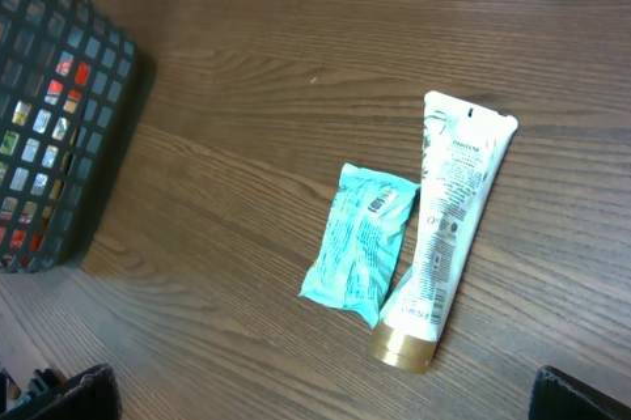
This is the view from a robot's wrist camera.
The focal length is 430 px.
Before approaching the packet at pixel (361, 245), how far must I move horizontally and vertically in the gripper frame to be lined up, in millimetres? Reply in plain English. It's 31 mm right and 83 mm down.
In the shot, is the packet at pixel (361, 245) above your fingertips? Yes.
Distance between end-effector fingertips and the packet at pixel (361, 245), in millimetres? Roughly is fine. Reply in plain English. Looks like 259 mm.
